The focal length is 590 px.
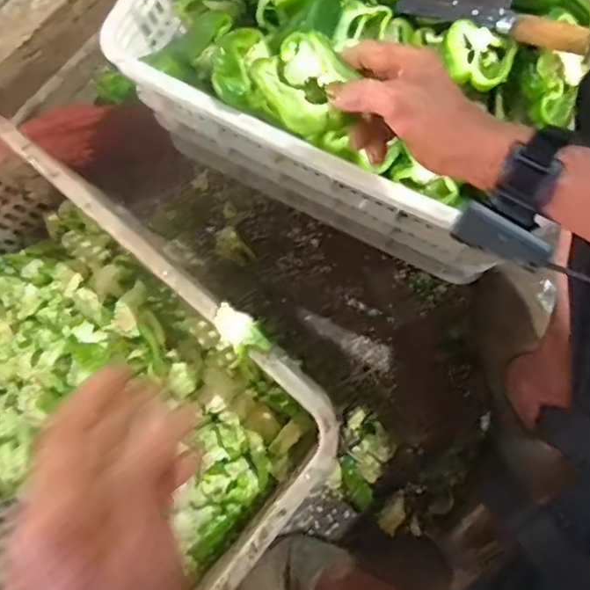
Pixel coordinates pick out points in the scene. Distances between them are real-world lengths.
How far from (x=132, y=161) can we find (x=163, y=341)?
30.4 centimetres

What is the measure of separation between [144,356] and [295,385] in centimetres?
23.0

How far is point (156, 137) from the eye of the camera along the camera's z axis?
84.7 cm

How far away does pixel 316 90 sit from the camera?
46.2cm

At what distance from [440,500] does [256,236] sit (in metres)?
0.421

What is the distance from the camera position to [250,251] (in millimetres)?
851

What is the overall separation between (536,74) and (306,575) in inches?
23.14

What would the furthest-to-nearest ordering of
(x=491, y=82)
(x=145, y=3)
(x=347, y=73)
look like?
1. (x=145, y=3)
2. (x=491, y=82)
3. (x=347, y=73)

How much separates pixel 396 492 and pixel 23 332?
507 millimetres

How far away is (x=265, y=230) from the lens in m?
0.859

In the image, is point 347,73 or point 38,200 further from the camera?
point 38,200

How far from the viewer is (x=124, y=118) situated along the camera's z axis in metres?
0.826

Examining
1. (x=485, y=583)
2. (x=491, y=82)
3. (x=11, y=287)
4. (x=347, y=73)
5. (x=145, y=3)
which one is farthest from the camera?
(x=11, y=287)

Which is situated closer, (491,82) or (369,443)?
(491,82)

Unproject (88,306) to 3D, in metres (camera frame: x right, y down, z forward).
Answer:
(-0.250, 0.009, 0.729)

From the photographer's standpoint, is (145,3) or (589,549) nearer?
(589,549)

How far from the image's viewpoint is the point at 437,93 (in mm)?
414

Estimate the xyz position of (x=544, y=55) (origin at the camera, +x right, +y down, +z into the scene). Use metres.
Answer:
(0.256, -0.246, 0.573)

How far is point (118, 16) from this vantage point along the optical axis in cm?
62.5

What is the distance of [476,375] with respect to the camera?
798 millimetres

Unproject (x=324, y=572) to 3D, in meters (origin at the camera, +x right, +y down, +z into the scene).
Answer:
(0.033, 0.295, 0.688)

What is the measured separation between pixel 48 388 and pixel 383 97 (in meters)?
0.514

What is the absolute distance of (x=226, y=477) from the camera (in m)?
0.694
